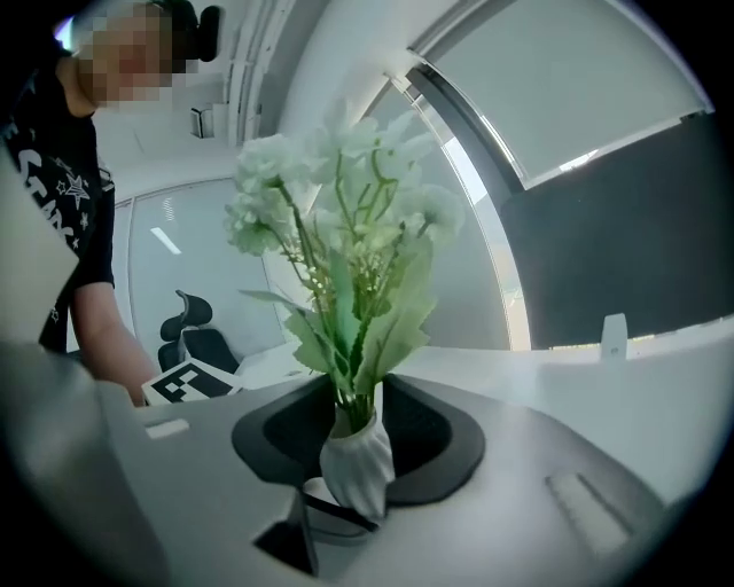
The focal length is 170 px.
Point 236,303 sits 114.8 cm from the camera.
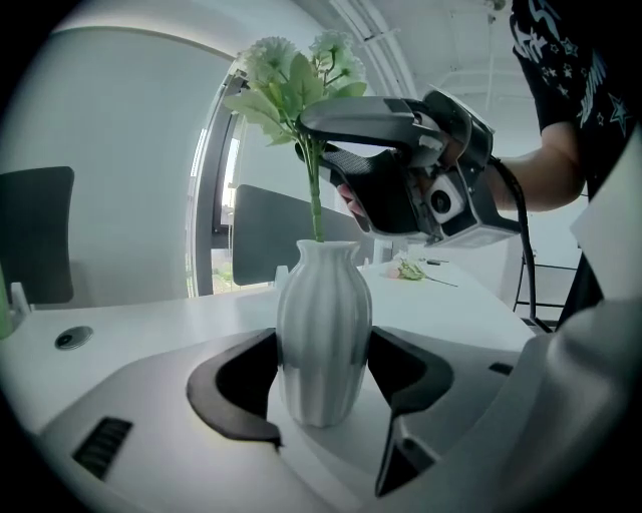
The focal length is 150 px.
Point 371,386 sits 10.6 cm from the camera.
